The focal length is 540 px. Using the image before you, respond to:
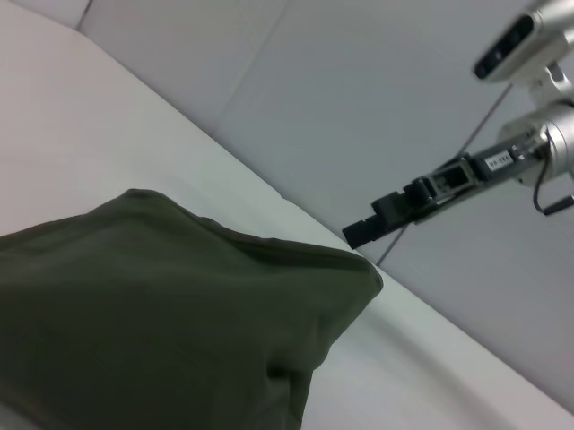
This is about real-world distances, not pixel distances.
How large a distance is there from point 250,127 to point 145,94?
197 millimetres

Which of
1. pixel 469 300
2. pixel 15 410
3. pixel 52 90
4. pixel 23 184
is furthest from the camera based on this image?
pixel 469 300

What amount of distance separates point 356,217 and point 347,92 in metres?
0.20

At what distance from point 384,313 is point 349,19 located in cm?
47.3

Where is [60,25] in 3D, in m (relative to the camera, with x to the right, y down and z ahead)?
(-0.422, -0.372, 1.059)

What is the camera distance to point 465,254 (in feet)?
2.57

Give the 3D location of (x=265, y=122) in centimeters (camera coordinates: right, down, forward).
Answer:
(-2.6, -16.4, 92.5)

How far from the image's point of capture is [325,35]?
0.88 meters

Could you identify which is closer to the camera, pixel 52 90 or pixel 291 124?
pixel 52 90

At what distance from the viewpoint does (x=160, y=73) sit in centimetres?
102.2

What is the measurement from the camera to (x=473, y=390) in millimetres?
584

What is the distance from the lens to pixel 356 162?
0.85 meters

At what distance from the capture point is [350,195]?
33.76 inches

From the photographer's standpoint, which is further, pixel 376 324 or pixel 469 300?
pixel 469 300

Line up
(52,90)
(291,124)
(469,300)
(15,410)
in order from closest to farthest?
(15,410)
(52,90)
(469,300)
(291,124)

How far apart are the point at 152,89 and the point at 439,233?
23.27 inches

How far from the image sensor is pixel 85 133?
606 mm

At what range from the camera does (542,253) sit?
742 millimetres

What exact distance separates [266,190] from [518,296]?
1.295 ft

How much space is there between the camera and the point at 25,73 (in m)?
0.67

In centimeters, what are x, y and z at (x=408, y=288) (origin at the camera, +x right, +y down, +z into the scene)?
(19.1, 10.4, 81.8)

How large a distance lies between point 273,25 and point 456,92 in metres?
0.33

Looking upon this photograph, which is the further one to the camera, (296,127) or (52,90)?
(296,127)
